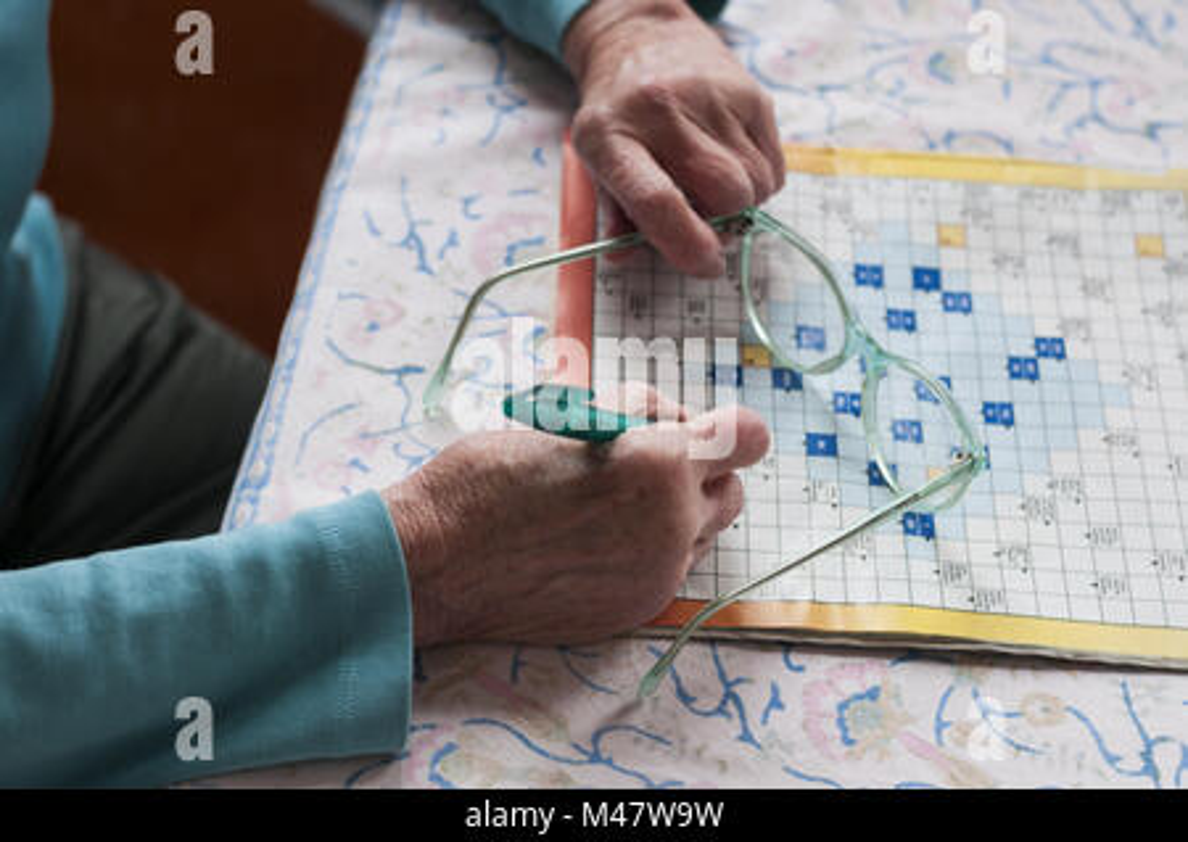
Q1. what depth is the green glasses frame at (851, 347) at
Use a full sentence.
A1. The camera sees the green glasses frame at (851, 347) at a depth of 70.2 cm.

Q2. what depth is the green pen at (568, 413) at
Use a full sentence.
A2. The camera sees the green pen at (568, 413) at a depth of 62.3 cm.

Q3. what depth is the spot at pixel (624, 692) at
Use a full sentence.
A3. The camera sees the spot at pixel (624, 692) at a depth of 63.2 cm.

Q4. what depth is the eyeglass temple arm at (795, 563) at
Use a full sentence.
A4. The camera sees the eyeglass temple arm at (795, 563) at a depth of 64.0 cm.

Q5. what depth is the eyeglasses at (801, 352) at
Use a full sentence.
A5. The camera sees the eyeglasses at (801, 352) at a depth of 70.7 cm.

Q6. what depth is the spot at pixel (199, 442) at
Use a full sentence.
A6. The camera sees the spot at pixel (199, 442) at a depth of 83.1 cm.

